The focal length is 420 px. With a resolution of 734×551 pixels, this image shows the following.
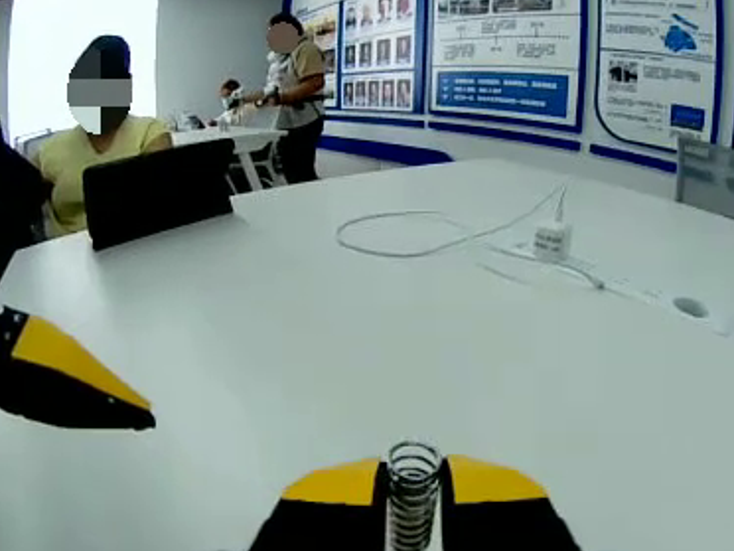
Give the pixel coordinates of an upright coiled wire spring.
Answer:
[411, 510]

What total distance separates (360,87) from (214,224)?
321.9cm

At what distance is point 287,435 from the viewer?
0.694 ft

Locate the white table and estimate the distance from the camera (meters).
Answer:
(725,425), 0.175 meters

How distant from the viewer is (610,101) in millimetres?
1743

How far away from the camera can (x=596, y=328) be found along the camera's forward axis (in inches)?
11.67

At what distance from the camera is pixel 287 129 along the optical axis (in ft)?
7.466

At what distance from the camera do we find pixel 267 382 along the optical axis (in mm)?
254

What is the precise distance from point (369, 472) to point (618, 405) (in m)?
0.198

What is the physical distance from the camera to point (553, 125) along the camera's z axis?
2075 millimetres

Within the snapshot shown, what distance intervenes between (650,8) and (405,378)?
2.206 meters

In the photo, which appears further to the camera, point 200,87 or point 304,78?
point 200,87

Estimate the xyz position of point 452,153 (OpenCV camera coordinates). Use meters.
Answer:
(0.591, -0.859, 2.776)

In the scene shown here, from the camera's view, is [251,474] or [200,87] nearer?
[251,474]

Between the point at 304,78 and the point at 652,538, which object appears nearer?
the point at 652,538

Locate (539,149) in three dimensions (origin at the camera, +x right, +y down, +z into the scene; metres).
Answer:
(1.000, -0.744, 2.203)

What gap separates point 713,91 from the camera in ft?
4.163

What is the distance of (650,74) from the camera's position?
150.7 cm

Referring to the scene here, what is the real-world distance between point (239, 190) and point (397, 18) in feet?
6.182
